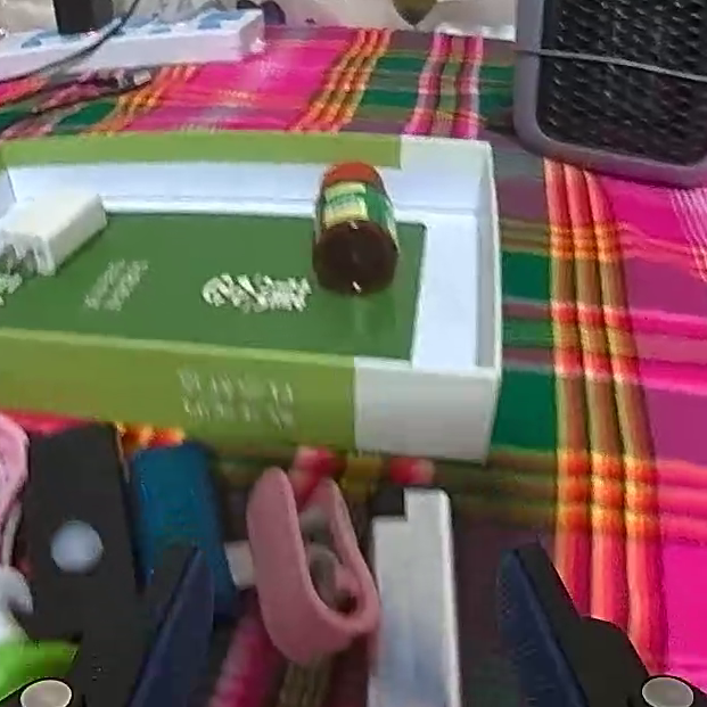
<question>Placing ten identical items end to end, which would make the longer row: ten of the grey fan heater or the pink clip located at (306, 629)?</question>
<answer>the grey fan heater</answer>
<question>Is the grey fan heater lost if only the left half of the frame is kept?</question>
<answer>yes</answer>
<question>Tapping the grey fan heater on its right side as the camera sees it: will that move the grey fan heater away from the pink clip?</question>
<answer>no</answer>
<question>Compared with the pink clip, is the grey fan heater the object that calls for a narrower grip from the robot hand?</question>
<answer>no</answer>
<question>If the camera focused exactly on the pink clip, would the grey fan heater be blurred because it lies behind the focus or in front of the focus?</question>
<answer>behind the focus</answer>
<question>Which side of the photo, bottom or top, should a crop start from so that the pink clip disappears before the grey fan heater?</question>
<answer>bottom</answer>
